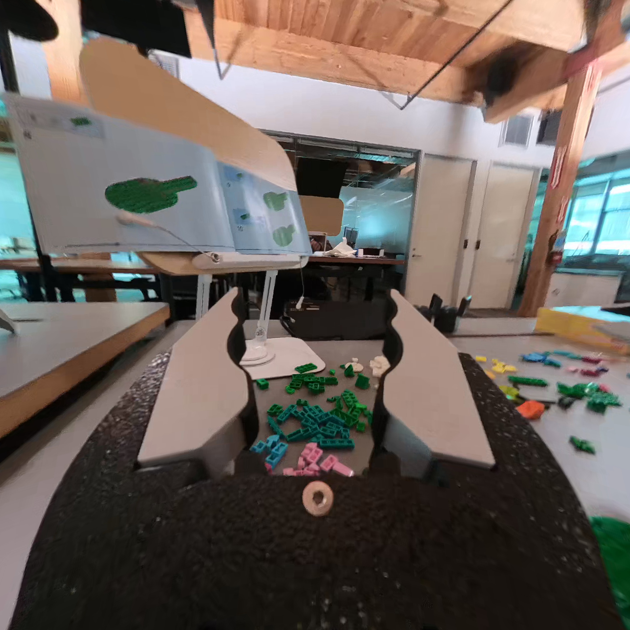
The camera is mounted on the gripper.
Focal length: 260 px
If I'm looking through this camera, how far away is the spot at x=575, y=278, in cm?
Its depth is about 370.3 centimeters.

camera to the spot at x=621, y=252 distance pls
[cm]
403.1 centimeters, roughly.

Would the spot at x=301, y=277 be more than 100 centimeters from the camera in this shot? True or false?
True.

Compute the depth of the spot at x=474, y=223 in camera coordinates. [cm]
It's roughly 435.2 centimeters from the lens.

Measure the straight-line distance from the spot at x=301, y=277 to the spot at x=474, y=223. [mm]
About 3882 millimeters.

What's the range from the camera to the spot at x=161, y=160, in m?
I'd say 0.276 meters.

